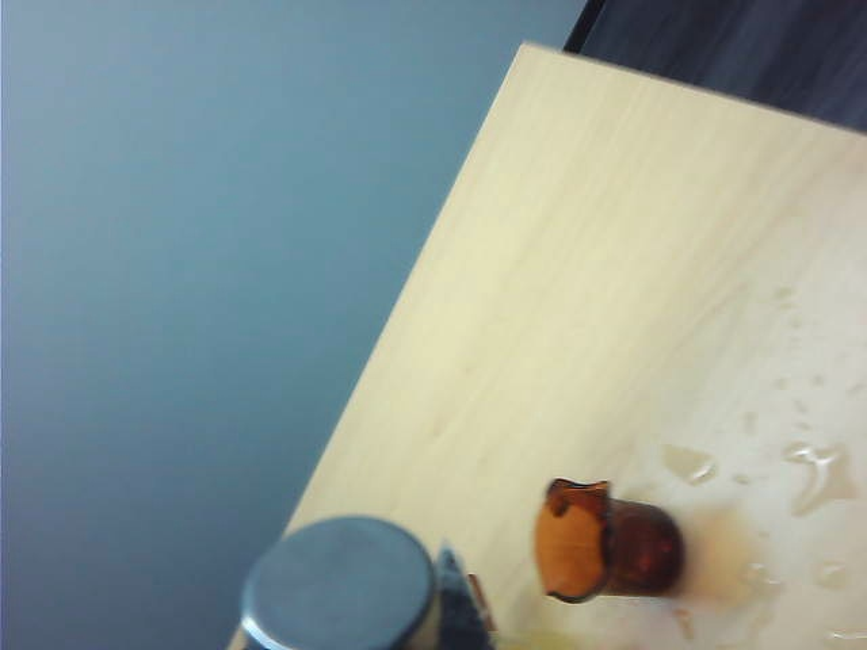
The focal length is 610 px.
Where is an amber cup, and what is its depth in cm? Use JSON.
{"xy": [600, 545], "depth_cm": 32.8}
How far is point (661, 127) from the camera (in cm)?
43.3
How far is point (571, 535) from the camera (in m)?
0.343
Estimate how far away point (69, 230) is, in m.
1.496
